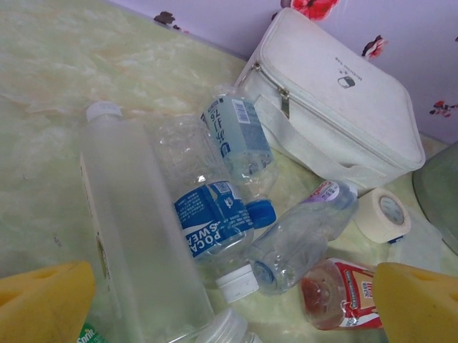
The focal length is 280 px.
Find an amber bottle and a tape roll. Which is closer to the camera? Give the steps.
Amber bottle: at (340, 294), depth ≈ 23.8 cm
Tape roll: at (383, 215), depth ≈ 35.3 cm
Compare the depths: 23.8 < 35.3
Closer to the camera: amber bottle
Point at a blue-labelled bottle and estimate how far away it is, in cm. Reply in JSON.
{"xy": [211, 225], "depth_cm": 21.5}
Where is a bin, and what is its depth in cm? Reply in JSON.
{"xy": [439, 192], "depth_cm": 44.5}
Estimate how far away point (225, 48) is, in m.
0.495
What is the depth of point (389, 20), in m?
0.466
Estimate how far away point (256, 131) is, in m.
0.298
